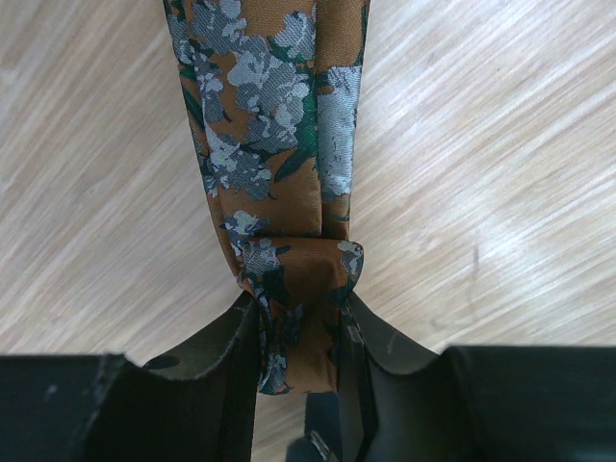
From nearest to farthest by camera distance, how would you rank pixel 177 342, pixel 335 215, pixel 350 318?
pixel 350 318
pixel 335 215
pixel 177 342

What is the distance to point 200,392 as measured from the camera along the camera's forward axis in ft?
0.155

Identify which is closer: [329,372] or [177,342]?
[329,372]

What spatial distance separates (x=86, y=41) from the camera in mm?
99

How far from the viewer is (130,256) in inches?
5.65

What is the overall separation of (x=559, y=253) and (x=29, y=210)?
0.200 meters

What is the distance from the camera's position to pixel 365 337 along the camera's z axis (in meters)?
0.084

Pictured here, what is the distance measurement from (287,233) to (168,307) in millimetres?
75

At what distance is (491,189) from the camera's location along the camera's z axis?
0.434 ft

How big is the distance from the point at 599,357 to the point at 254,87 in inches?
3.34

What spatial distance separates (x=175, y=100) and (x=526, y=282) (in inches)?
6.06

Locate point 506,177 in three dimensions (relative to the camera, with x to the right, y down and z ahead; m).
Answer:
(0.068, -0.019, 0.130)

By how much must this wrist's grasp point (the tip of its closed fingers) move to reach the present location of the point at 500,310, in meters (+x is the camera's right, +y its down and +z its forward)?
(0.090, 0.017, 0.021)

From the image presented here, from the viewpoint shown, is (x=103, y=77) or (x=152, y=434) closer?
(x=152, y=434)

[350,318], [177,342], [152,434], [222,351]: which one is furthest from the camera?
[177,342]

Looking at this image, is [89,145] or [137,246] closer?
[89,145]

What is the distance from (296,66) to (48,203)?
0.099 m

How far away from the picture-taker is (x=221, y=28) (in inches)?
3.36

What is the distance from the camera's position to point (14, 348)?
173 mm

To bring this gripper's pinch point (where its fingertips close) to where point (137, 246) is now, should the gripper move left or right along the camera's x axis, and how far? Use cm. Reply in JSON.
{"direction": "left", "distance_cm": 6.1}

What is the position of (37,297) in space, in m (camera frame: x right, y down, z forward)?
(-0.112, 0.027, 0.154)

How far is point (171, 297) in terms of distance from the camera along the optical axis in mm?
158

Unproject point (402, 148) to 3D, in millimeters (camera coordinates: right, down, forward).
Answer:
(30, -27, 122)

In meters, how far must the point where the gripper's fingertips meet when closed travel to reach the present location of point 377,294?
0.036

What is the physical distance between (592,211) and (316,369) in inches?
4.63

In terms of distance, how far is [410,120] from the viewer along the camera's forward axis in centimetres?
11.6

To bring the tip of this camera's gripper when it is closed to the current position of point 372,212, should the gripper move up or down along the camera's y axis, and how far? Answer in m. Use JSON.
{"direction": "up", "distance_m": 0.026}
